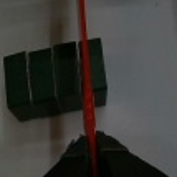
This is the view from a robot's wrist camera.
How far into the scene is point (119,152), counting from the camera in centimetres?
10.6
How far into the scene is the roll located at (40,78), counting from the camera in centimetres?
22.3
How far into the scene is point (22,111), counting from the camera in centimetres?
22.8
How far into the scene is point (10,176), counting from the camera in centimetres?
23.7
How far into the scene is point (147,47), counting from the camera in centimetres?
26.5
